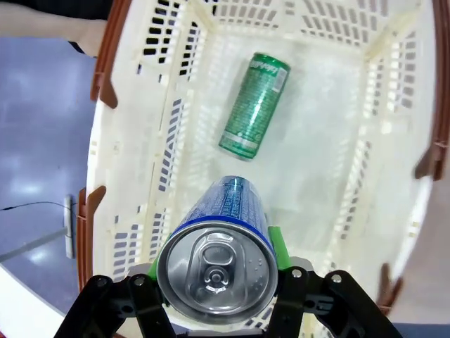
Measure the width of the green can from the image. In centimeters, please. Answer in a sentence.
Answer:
The green can has a width of 4.8 centimetres.
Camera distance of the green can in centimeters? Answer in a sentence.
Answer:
Relative to the camera, the green can sits at a depth of 29.4 centimetres.
